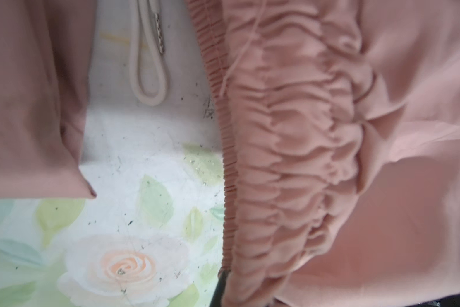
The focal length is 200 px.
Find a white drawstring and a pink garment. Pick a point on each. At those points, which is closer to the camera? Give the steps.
White drawstring: at (151, 101), depth: about 13.7 cm
Pink garment: at (28, 40), depth: about 8.6 cm
Depths: 8.6 < 13.7
Answer: pink garment
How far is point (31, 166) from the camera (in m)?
0.101
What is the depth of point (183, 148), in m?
0.156
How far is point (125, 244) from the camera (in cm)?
17.6
